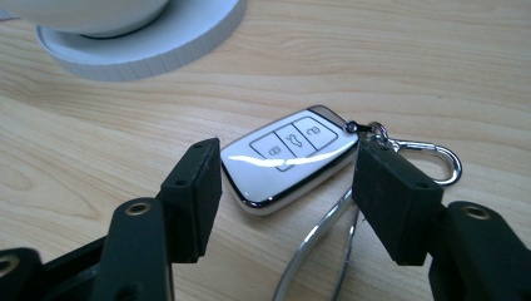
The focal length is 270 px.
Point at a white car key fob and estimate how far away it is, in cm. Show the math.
Position in the image: (288, 156)
Endpoints: (232, 187), (343, 132)
Size in pixels = sqrt((343 - 232)^2 + (187 - 132)^2) = 124 px
Actual size: about 6.0 cm
Distance = focal length * actual size / size in pixels = 270 * 6.0 / 124 = 13.1 cm
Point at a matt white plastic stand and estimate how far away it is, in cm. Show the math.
Position in the image: (195, 23)
Endpoints: (55, 59), (238, 23)
Size in pixels = sqrt((238 - 55)^2 + (59 - 23)^2) = 187 px
Actual size: about 13.2 cm
Distance = focal length * actual size / size in pixels = 270 * 13.2 / 187 = 19.1 cm
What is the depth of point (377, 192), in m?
0.08
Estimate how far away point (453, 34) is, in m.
0.19
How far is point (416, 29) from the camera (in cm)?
19.6
